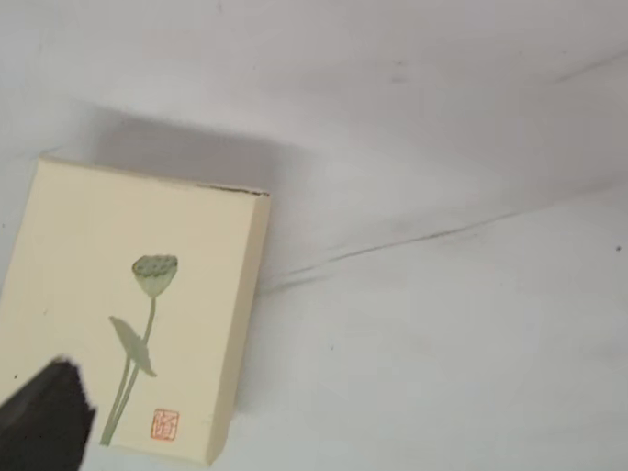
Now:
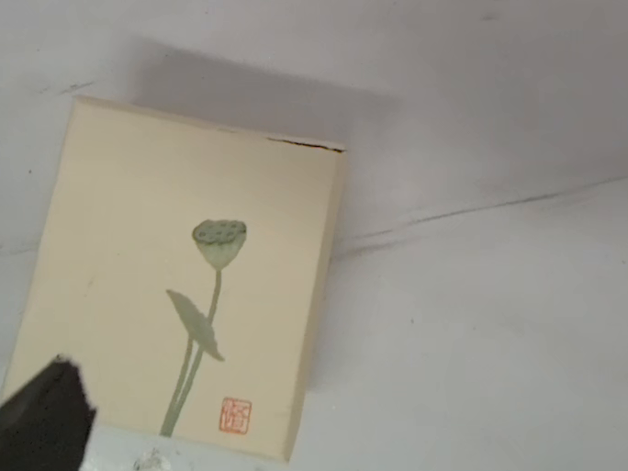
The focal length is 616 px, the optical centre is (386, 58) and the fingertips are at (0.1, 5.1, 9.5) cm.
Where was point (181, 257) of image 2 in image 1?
[121, 288]
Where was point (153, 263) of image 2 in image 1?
[98, 295]
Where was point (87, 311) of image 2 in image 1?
[41, 339]
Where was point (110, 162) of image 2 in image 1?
[66, 211]
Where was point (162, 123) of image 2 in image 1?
[110, 176]
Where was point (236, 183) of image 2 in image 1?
[169, 223]
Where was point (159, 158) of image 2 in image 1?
[106, 205]
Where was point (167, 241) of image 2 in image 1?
[111, 275]
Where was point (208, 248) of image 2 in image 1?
[145, 279]
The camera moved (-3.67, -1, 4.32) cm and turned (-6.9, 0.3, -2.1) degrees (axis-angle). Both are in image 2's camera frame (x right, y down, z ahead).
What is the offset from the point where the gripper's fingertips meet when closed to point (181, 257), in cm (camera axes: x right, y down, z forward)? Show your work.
Same point in image 1: (121, 288)
Lens distortion: small
Corrected for the turn = (121, 288) rotated by (6.9, -0.3, 2.1) degrees = (120, 198)
Disparity in x = 120 - 181 = -61 px
Pixels from centre = 120 - 386 = -266 px
Depth = (focal length * move right - pixels from centre * move ahead) / disparity = (616 * (-3.67) - (-266) * 4.32) / (-61) = (-2260.72 - (-1149.12)) / (-61) = -1111.6 / (-61) = 18.2 cm
Right of the camera ≈ -6.1 cm
Down from the camera ≈ 5.5 cm
From the fingertips = (right, down, depth) - fingertips = (-6.1, 5.5, 18.2) - (0.1, 5.1, 9.5) = (-6.2, 0.4, 8.7) cm
Between the fingers? no
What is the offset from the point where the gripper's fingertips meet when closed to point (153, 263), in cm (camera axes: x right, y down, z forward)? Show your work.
Same point in image 1: (98, 295)
Lens distortion: small, but non-square pixels can throw off triangulation
Depth by eye ≈ 19.1 cm
Right of the camera ≈ -7.2 cm
Down from the camera ≈ 5.9 cm
From the fingertips = (right, down, depth) - fingertips = (-7.2, 5.9, 19.1) - (0.1, 5.1, 9.5) = (-7.3, 0.8, 9.6) cm
Between the fingers? no
